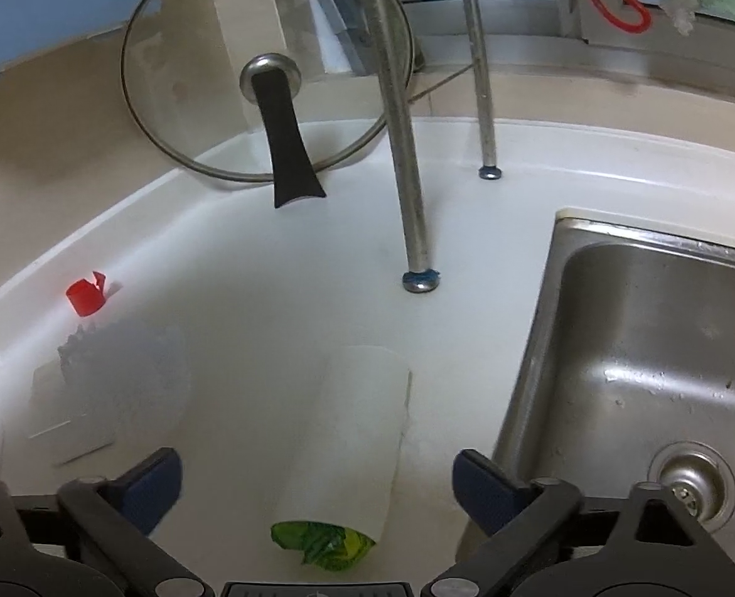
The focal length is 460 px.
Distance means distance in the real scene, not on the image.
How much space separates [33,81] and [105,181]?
0.497ft

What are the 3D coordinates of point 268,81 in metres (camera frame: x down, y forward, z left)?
(-0.225, 0.442, 0.095)

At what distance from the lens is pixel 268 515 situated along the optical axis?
0.21 metres

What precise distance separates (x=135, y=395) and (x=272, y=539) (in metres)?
0.16

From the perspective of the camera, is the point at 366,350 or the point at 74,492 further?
the point at 366,350

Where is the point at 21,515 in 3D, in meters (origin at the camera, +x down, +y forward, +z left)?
(0.040, 0.063, 0.064)

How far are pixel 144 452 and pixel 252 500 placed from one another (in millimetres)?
84

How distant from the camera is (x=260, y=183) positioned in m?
0.61

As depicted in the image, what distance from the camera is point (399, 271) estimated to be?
381mm

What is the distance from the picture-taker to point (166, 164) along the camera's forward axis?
21.62 inches

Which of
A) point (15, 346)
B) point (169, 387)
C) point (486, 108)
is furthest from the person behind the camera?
point (486, 108)

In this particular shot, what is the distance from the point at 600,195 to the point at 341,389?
0.38 metres

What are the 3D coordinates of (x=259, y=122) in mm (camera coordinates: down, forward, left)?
(-269, 666, 156)

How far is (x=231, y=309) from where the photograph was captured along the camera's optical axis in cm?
37.2

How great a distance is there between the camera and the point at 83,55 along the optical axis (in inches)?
16.00

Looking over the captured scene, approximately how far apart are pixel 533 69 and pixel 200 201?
0.46 m

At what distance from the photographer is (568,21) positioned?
0.50 m

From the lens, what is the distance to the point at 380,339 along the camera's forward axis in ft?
1.03

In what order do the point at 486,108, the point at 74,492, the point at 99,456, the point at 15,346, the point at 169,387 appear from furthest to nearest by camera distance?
the point at 486,108
the point at 15,346
the point at 169,387
the point at 99,456
the point at 74,492

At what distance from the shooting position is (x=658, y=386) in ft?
1.51

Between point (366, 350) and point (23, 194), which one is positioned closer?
point (366, 350)

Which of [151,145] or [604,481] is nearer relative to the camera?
[604,481]

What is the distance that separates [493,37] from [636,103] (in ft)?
0.68
